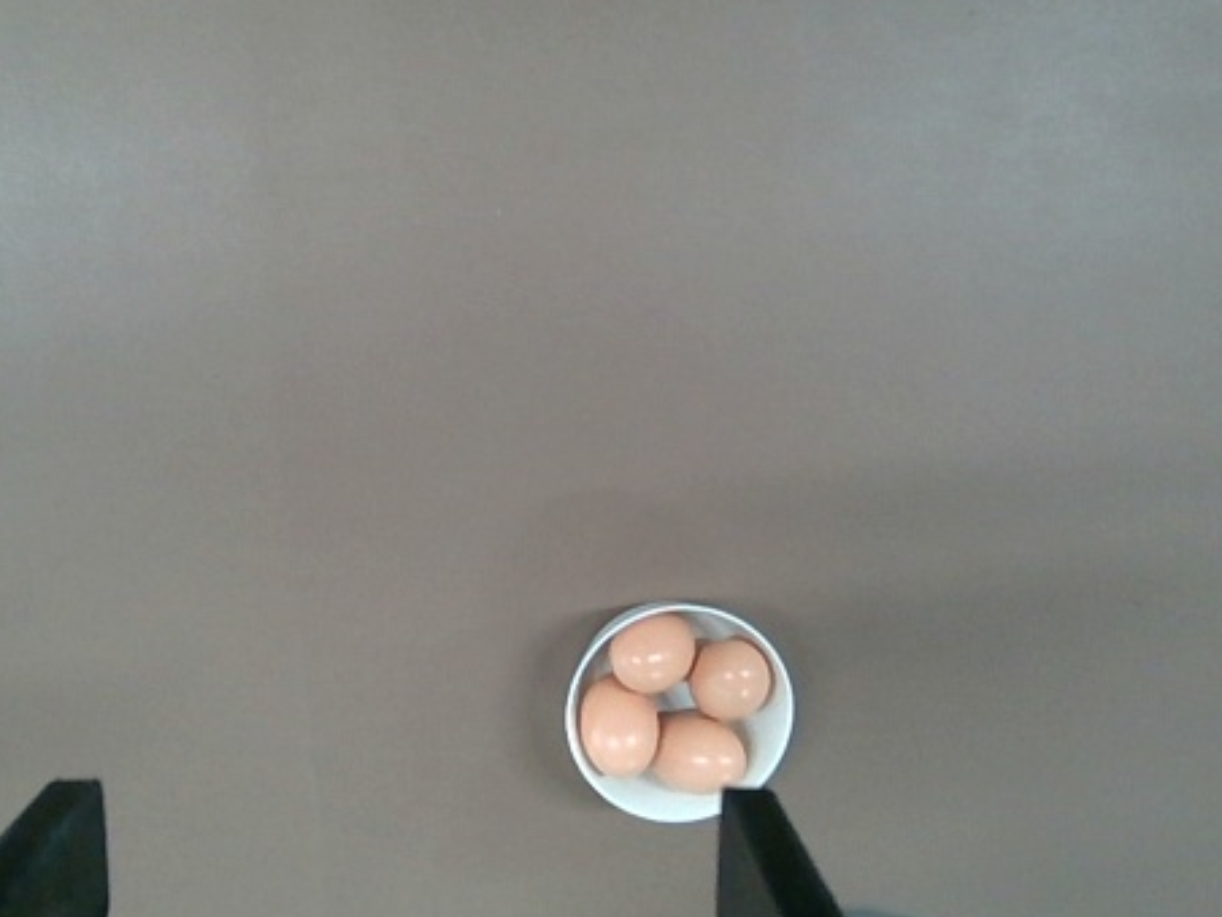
the bowl seen at (642, 796) z distance from camera:
55.6 cm.
required jaw opening for the brown egg seen at (734, 674):
4.1 cm.
the brown egg seen at (734, 674) camera depth:
54.3 cm.
